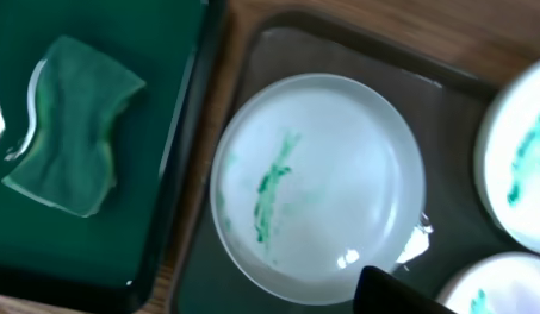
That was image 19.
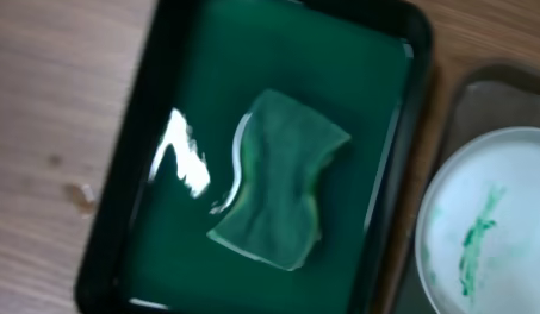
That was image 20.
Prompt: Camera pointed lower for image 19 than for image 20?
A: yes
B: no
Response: A: yes

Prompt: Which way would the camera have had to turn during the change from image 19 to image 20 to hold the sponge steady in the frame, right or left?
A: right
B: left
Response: A: right

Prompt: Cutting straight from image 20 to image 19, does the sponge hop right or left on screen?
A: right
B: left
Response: B: left

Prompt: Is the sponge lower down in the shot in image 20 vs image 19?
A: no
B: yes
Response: B: yes

